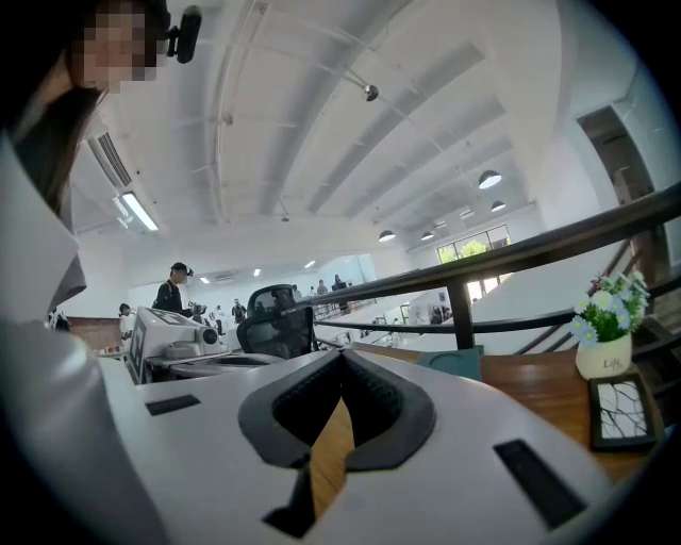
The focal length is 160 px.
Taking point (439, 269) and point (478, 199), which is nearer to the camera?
point (439, 269)

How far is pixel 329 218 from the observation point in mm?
5225

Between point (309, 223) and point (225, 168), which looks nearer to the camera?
point (225, 168)

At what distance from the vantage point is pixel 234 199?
127.26 inches

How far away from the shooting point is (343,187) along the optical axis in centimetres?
403.9

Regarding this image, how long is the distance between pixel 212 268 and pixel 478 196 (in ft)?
26.593

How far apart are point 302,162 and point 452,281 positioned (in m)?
3.588

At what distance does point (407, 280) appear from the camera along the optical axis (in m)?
0.609

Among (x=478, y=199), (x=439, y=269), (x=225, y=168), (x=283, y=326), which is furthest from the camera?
(x=478, y=199)

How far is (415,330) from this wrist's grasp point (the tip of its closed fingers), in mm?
630

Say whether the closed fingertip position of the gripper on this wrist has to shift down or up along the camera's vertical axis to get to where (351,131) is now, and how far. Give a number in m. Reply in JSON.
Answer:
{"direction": "up", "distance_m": 2.737}

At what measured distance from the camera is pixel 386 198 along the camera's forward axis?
4645 millimetres

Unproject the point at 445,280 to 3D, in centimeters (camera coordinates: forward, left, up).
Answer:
(49.0, -35.1, -2.6)

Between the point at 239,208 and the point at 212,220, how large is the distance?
2.744 ft

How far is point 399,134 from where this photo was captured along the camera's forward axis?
2582 mm

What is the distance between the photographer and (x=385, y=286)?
2.313ft

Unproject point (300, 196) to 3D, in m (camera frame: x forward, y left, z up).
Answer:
(4.011, 1.076, 2.038)

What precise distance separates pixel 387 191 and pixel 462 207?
2815 mm

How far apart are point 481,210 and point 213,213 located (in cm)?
782.5

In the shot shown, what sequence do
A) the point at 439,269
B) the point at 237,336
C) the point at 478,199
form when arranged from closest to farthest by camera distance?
the point at 439,269 < the point at 237,336 < the point at 478,199

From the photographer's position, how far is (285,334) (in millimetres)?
877

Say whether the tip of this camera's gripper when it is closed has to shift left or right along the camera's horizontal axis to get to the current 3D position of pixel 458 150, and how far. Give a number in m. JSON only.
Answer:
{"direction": "right", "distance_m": 2.794}

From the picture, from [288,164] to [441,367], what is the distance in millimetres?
3678

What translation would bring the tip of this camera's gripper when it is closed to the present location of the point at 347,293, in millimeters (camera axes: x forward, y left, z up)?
(848, -45, -69)

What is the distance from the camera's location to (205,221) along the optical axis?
3.469 m

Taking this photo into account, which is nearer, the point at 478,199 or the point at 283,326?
the point at 283,326

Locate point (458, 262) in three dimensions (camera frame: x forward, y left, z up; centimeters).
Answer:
(45.1, -37.4, 3.3)
